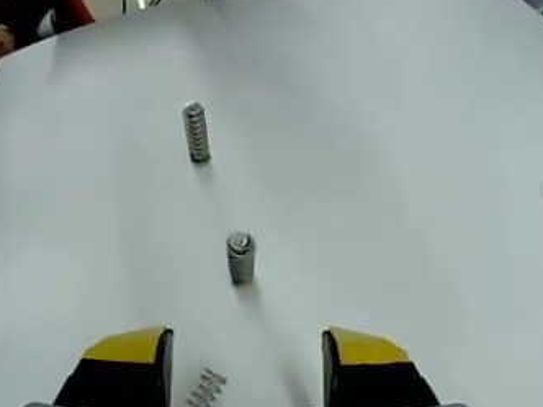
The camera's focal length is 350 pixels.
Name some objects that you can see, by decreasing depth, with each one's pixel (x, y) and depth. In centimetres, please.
- small metal cylinder: [193, 113]; 23.5 cm
- small metal cylinder: [241, 247]; 17.8 cm

